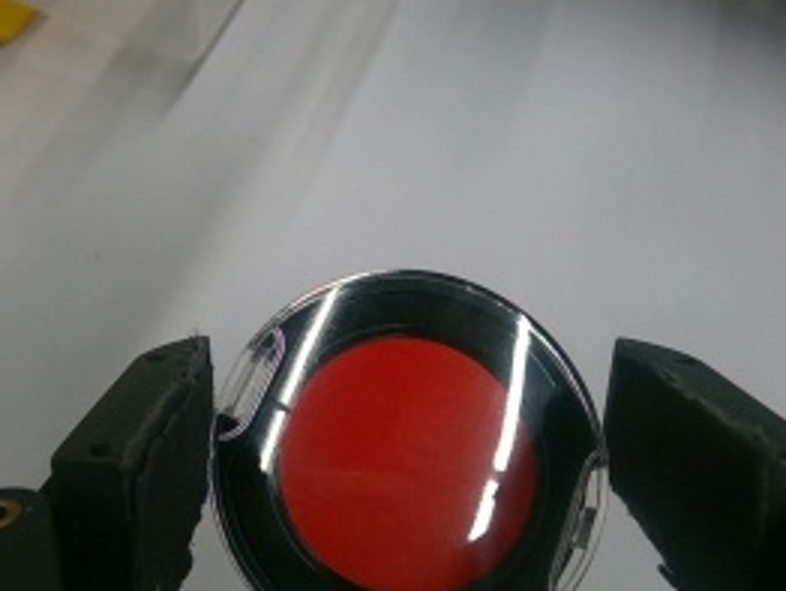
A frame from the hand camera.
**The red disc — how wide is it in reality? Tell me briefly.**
About 3.3 centimeters, judging by the image.

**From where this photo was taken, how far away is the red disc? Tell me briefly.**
Maybe 8.4 centimeters.

